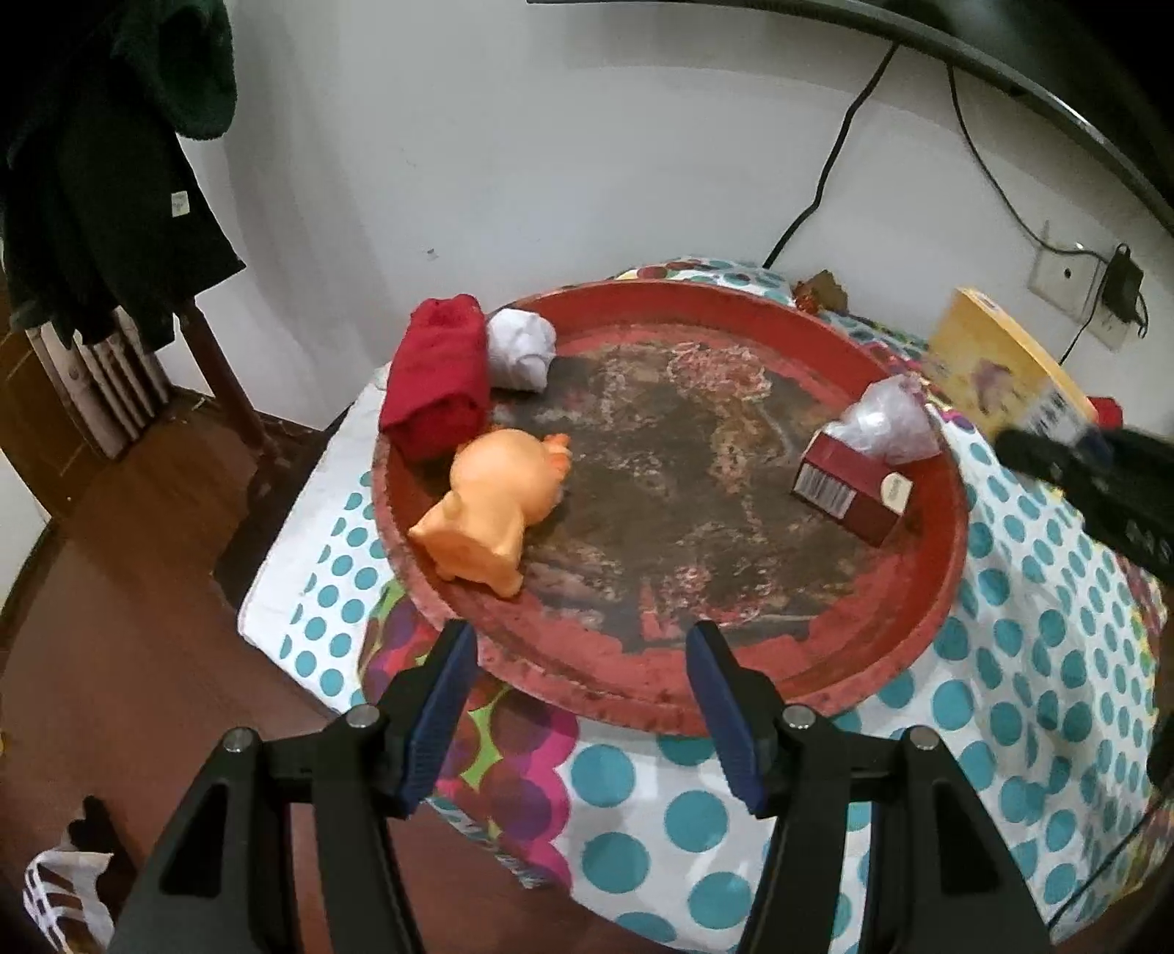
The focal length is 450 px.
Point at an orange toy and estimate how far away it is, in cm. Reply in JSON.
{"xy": [507, 478], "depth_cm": 19.1}
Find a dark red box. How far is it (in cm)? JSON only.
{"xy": [841, 481], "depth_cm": 20.0}
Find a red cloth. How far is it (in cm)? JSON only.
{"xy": [438, 379], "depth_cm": 19.5}
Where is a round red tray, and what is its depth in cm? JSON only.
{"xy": [690, 395], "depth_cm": 28.7}
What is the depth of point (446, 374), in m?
0.196
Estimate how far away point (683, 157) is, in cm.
34.3
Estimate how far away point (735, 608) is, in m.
0.190
